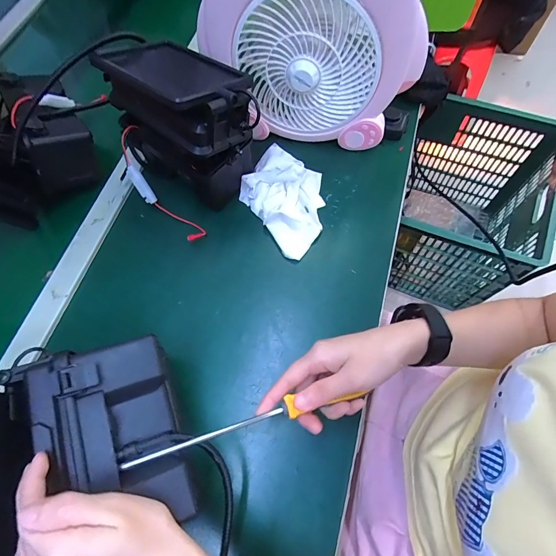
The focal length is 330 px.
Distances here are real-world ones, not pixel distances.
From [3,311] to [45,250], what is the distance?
13.9 centimetres

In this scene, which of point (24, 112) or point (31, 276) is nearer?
point (24, 112)

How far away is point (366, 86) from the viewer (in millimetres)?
422

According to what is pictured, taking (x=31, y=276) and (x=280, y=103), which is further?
(x=31, y=276)

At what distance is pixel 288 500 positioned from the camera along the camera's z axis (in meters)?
0.35

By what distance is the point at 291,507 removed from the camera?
344 millimetres

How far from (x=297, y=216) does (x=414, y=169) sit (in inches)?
33.45

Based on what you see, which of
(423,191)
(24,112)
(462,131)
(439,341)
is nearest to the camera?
(439,341)

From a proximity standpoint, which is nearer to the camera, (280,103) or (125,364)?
(125,364)

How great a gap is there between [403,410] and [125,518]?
1.241 ft

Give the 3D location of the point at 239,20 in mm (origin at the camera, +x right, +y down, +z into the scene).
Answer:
(-45, -303, 393)

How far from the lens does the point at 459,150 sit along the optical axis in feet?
3.37

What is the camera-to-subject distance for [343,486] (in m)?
0.34

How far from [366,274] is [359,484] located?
28.3 cm

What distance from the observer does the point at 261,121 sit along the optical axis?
0.51m

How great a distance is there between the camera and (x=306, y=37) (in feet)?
1.27

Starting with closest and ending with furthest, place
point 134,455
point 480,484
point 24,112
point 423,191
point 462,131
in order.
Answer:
1. point 480,484
2. point 134,455
3. point 24,112
4. point 462,131
5. point 423,191

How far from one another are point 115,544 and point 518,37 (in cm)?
137.2

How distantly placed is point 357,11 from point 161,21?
785 mm

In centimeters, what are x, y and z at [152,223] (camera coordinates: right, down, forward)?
(-18.4, -8.0, 49.0)

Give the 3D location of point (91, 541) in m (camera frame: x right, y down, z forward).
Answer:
(-0.120, 0.169, 0.215)

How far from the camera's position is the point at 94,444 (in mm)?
274

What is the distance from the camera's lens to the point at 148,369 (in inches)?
12.23
